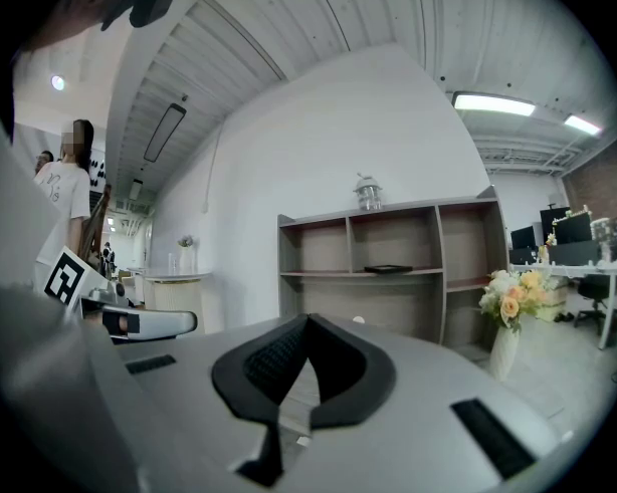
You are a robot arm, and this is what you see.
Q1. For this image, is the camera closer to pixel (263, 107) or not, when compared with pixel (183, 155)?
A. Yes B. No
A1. A

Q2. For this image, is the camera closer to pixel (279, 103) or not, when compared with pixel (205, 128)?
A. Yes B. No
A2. A

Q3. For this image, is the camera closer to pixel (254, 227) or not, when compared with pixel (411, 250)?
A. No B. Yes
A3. A

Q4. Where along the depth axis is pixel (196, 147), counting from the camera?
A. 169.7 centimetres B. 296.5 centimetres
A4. A

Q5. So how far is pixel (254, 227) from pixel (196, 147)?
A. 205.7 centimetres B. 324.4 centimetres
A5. A

